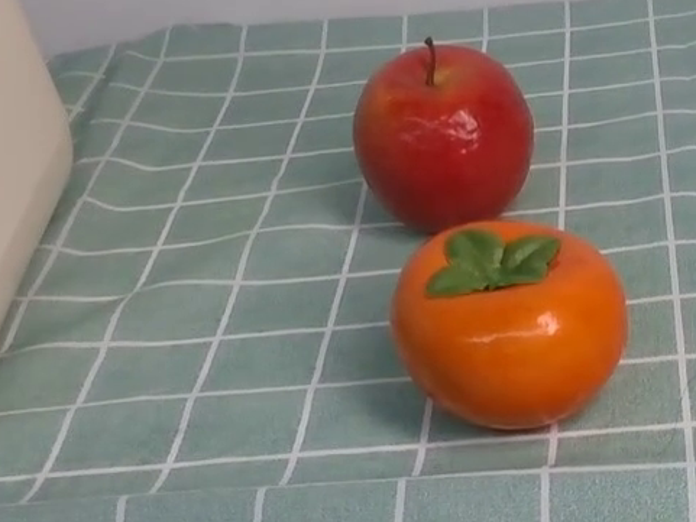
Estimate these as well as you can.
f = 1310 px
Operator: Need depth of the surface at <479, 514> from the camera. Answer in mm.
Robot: about 429 millimetres
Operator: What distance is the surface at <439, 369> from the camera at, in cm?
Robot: about 45.5 centimetres
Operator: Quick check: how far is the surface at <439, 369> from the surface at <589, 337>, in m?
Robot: about 0.054 metres
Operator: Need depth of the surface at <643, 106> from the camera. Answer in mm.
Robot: about 667 millimetres
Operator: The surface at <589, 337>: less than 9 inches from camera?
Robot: no
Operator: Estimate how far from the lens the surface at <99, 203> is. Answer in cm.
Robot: about 70.6 centimetres
